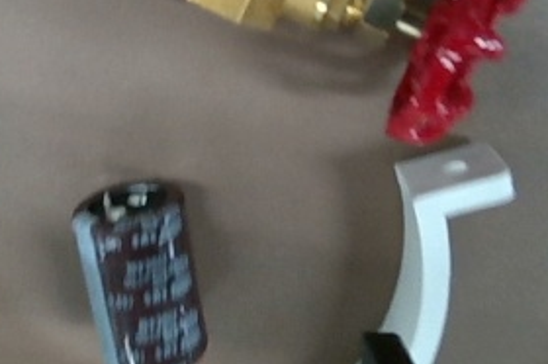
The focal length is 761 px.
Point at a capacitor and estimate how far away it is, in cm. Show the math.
Pixel: (146, 280)
Opposite edges: (87, 292), (195, 273)
Size in the image = sqrt((195 - 87)^2 + (292 - 273)^2) = 110 px
True size ≈ 2.9 cm
Depth = focal length * true size / size in the image = 761 * 2.9 / 110 = 20.1 cm
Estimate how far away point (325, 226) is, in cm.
21.9
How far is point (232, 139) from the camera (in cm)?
21.2
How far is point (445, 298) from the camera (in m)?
0.200
